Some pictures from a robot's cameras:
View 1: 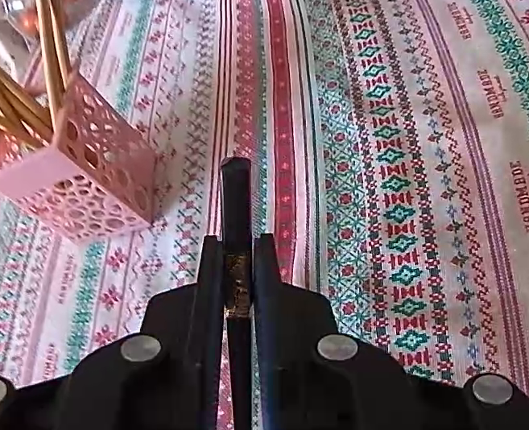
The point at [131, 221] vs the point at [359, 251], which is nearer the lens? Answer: The point at [359, 251] is closest.
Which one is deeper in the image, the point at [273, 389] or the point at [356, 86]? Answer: the point at [356, 86]
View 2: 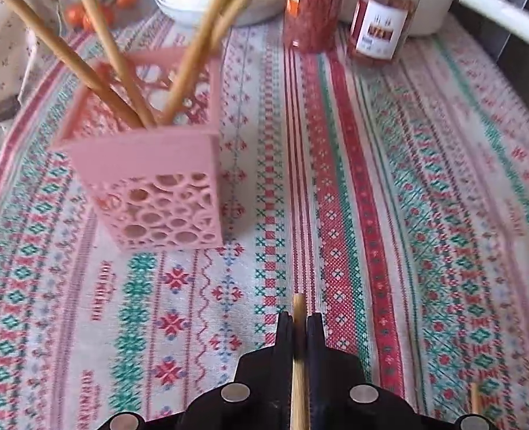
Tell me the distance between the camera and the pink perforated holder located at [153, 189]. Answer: It's about 0.176 m away.
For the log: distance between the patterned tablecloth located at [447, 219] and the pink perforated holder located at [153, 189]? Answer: The distance is about 0.209 m.
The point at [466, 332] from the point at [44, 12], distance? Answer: About 0.658 m apart.
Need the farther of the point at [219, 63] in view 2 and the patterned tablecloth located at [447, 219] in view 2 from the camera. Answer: That's the patterned tablecloth located at [447, 219] in view 2.
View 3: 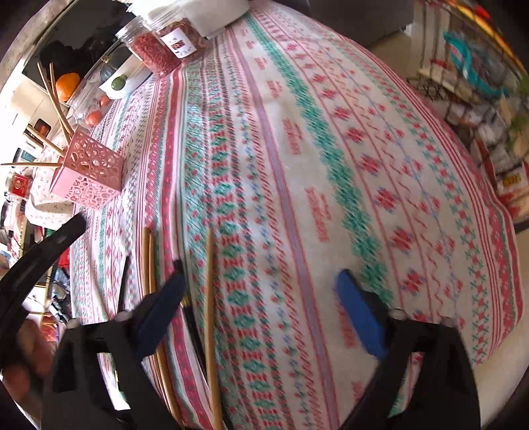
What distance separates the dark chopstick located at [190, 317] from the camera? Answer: It's roughly 0.149 m from the lens.
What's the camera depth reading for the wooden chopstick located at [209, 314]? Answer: About 0.141 m from the camera.
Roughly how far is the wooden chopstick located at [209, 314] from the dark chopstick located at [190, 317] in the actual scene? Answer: roughly 0.023 m
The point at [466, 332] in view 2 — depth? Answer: I'd say 0.196 m.
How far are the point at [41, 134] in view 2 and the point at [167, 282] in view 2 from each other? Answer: They're about 0.207 m apart.
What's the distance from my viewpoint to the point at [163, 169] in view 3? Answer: About 0.216 m from the camera.
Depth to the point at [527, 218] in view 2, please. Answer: About 0.254 m.
